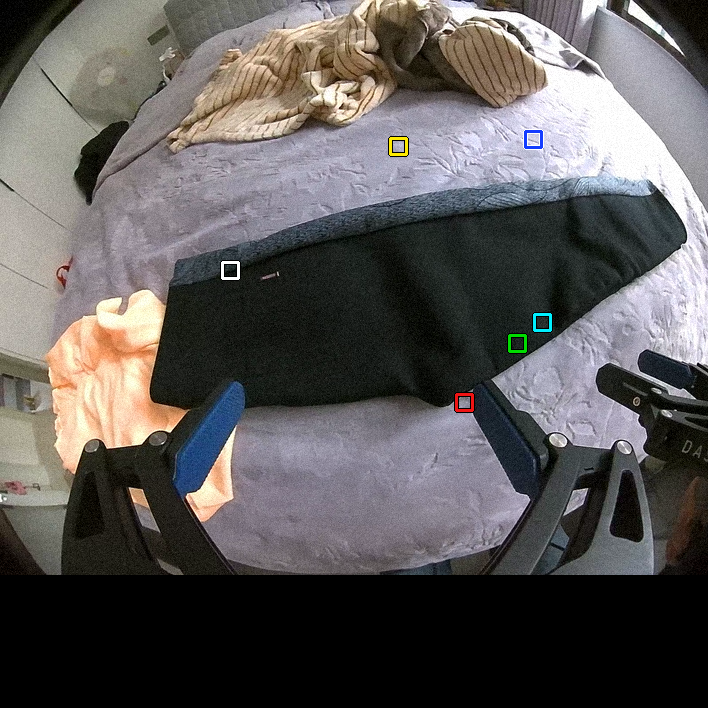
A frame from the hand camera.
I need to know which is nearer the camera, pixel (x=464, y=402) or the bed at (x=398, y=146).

Pixel (x=464, y=402)

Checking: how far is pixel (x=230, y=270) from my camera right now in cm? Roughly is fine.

29 cm

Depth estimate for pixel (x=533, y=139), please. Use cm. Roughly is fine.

29 cm

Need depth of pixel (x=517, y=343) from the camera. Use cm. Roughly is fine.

23 cm

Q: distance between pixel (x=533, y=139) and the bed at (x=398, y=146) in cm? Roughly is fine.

21 cm

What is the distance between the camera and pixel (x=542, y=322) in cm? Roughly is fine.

23 cm

